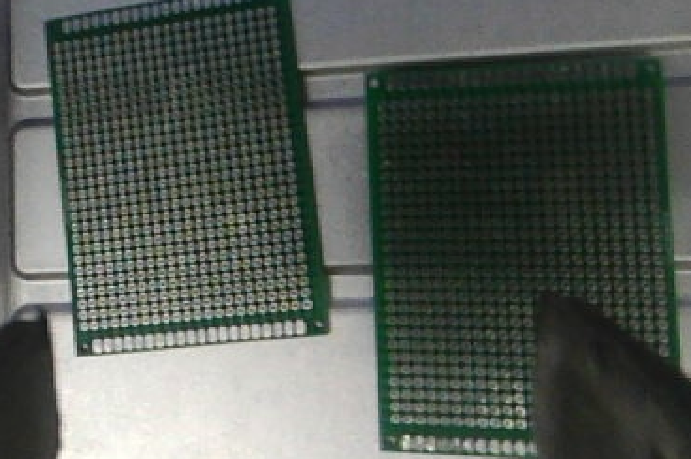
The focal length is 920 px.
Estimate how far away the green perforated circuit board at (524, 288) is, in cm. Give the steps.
Actual span ≈ 8.1 cm
Opposite edges: (514, 63), (532, 453)
Span in the image = sqrt((532 - 514)^2 + (453 - 63)^2) = 390 px
Depth = focal length * actual span / span in the image = 920 * 8.1 / 390 = 19.1 cm
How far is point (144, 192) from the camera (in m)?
0.216
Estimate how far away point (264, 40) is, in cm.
21.3
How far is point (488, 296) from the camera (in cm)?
19.7
